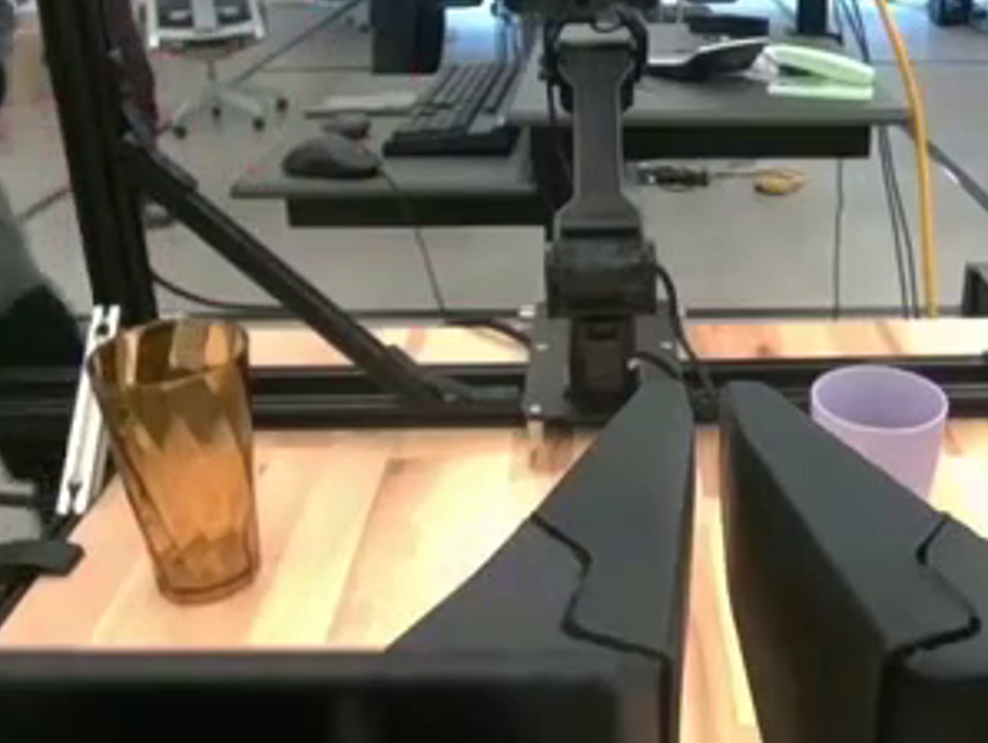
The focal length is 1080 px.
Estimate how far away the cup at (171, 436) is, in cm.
65.8
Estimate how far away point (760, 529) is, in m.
0.095
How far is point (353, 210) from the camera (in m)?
1.233
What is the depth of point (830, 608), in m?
0.077
